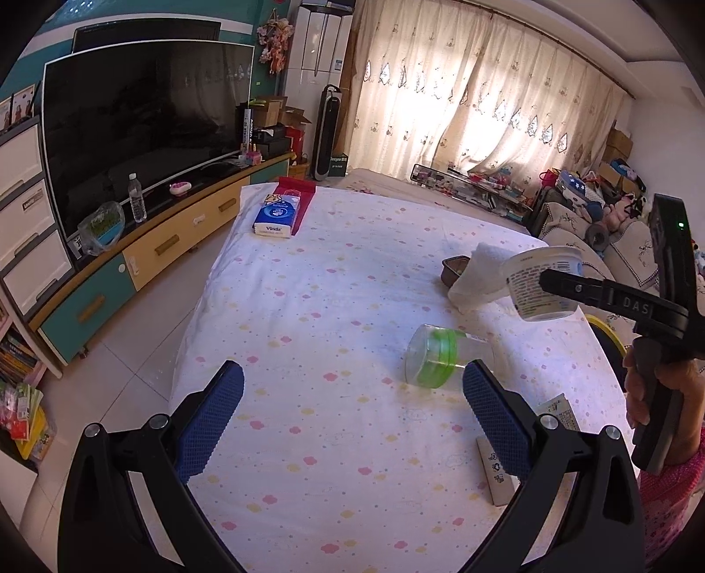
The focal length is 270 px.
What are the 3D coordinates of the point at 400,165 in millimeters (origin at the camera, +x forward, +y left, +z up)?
(2645, -540, 1329)

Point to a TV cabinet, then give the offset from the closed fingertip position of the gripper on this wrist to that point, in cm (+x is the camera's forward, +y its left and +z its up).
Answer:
(146, 256), offset (85.2, 93.8, 19.1)

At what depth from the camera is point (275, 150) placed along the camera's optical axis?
1.790 m

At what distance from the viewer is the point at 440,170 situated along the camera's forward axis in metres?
2.541

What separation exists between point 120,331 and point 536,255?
1418mm

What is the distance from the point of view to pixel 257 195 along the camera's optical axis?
43.6 centimetres

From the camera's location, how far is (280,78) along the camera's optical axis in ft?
6.045

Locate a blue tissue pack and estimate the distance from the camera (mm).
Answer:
(278, 216), 357 mm

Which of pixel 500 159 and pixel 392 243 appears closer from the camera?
pixel 392 243

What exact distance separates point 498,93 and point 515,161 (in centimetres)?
75.0

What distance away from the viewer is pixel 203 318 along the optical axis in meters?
0.244

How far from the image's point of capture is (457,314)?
0.313m

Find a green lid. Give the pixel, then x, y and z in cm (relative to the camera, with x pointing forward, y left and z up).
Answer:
(434,362), at (20.4, -6.7, -5.7)

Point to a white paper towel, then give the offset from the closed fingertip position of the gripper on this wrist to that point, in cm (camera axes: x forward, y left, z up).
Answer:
(478, 278), offset (13.0, -13.4, 4.7)

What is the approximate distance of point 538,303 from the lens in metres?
0.190

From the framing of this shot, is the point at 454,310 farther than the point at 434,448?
Yes

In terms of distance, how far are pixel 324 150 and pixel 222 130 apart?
1025 millimetres

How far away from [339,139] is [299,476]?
283.7cm

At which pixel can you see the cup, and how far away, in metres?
(528, 292), 0.196 metres

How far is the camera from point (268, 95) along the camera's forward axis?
182.4 cm

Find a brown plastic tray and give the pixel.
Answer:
(454, 269)

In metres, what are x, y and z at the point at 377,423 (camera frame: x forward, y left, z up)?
(0.200, -0.022, -0.107)

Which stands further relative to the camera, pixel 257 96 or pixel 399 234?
pixel 257 96
